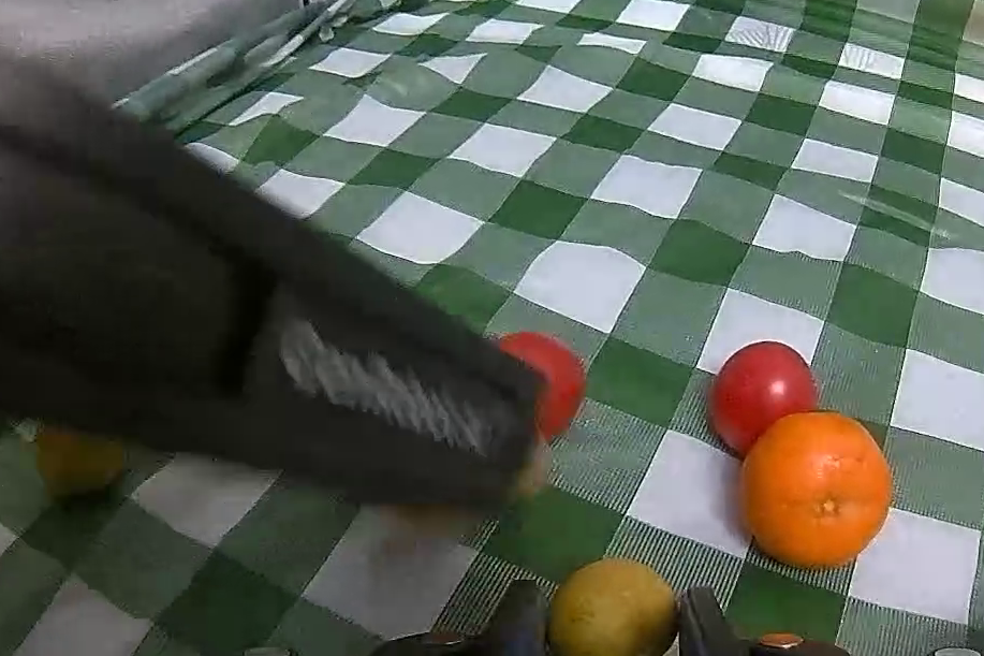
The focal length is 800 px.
The bare orange near (813, 483) would linger in the frame longest under a pan in which direction, left or right? Format: JSON -> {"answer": "right"}
If the yellowish-brown fruit near (611, 614) and the bare orange near (813, 483) swapped places, would the yellowish-brown fruit near (611, 614) end up farther left in the picture? Format: JSON -> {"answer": "no"}
In pixel coordinates with the origin at the top-left and y increasing downward, which has the larger y value: the yellowish-brown fruit near (611, 614) or the bare orange near (813, 483)? Format: JSON -> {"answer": "the yellowish-brown fruit"}
